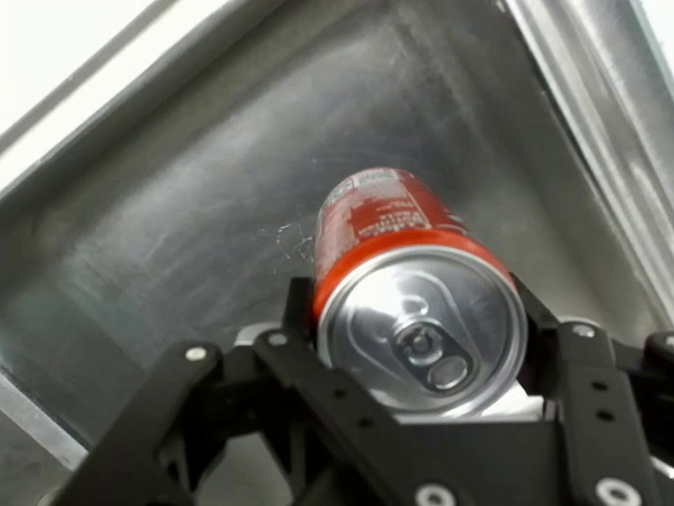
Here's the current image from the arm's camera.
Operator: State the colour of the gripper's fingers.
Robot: The gripper's fingers are black.
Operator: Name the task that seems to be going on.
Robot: Gripping a drink can
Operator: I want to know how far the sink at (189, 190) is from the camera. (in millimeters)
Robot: 404
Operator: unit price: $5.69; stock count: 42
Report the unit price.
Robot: The unit price is $5.69.
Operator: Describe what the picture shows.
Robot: A black gripper holds a red and silver drink can over a scratched, metal, sink-like basin.
